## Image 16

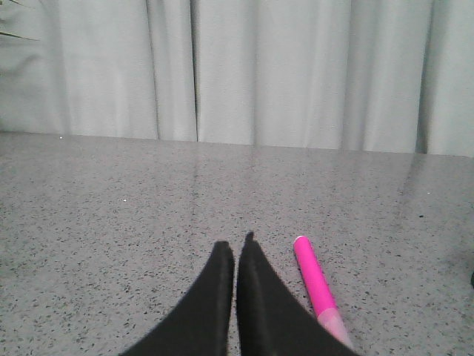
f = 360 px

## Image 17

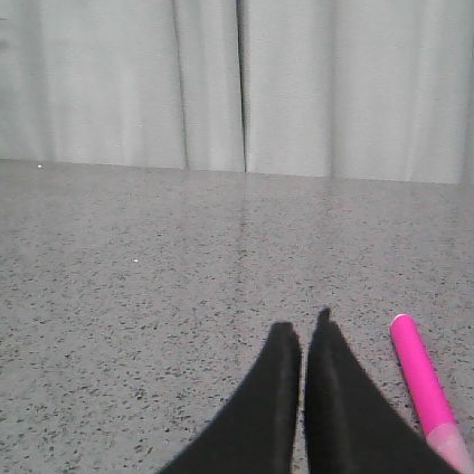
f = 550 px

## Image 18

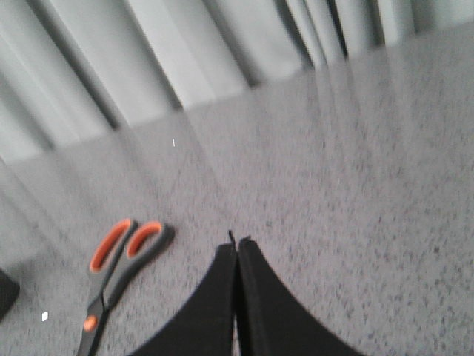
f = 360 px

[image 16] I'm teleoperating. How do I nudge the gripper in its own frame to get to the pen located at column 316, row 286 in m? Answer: 0.059 m to the right / 0.103 m down / 0.118 m forward
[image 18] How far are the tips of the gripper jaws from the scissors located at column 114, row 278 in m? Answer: 0.231 m
